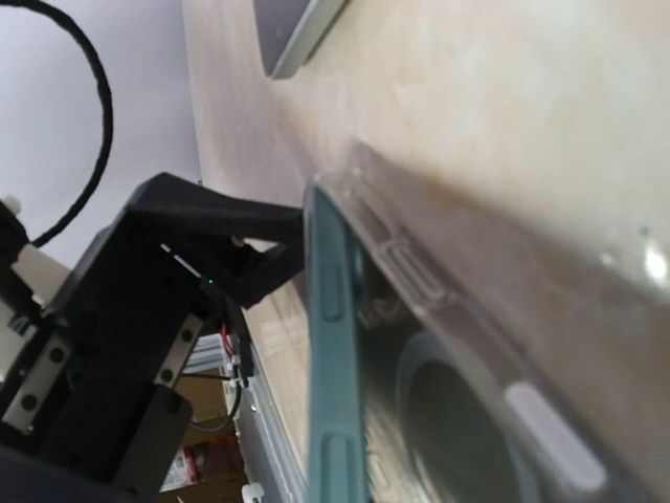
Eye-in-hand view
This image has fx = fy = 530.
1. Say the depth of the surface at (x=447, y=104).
around 90 mm
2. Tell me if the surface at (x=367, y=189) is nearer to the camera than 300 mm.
yes
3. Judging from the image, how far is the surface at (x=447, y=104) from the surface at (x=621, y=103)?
around 39 mm
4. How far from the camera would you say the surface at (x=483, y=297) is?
around 91 mm
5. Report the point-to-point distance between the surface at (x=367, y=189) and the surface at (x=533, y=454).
around 76 mm
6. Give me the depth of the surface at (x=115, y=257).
around 196 mm
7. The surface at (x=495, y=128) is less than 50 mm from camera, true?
no
